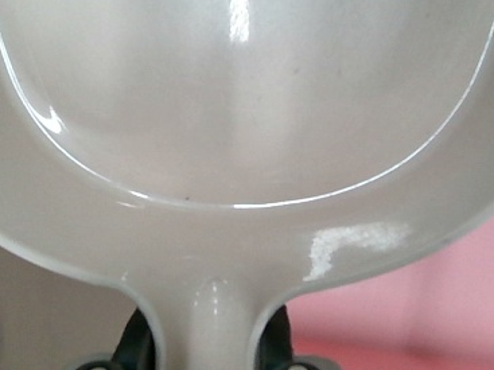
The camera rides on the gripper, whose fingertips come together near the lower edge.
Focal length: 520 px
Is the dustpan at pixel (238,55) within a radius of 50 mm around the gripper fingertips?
no
